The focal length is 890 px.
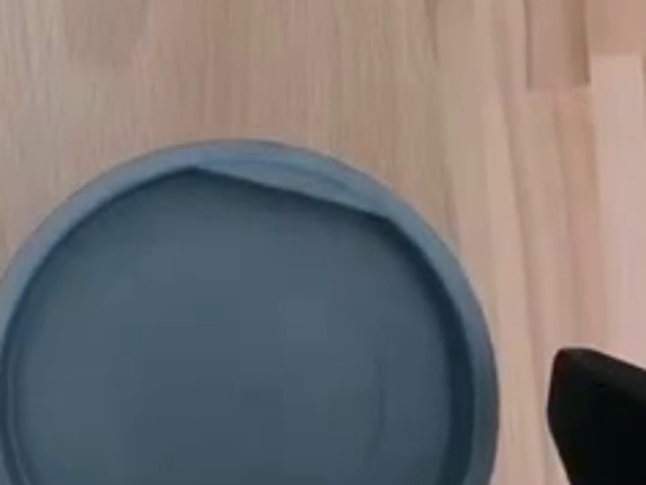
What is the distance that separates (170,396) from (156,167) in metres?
0.030

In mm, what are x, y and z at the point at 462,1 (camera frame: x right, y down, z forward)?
(54, -97, 365)

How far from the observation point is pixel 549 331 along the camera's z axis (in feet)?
1.195

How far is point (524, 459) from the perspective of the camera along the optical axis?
359 millimetres

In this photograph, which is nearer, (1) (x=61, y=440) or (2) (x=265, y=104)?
(1) (x=61, y=440)

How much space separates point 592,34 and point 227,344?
304mm

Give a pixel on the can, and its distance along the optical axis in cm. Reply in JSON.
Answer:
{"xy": [238, 388], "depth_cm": 11.5}

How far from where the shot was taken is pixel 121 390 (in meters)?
0.111

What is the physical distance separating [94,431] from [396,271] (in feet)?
0.145

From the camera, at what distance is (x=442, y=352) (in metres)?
0.119

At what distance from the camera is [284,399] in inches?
4.56

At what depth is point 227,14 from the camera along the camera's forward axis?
0.194 m

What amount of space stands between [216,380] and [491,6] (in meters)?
0.289

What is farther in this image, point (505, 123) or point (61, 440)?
point (505, 123)

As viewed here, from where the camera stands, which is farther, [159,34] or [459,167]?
[459,167]

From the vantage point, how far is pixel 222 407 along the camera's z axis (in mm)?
114

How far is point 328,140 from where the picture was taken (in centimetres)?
19.7

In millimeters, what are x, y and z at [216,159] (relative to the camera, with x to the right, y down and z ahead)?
(-14, -10, 110)
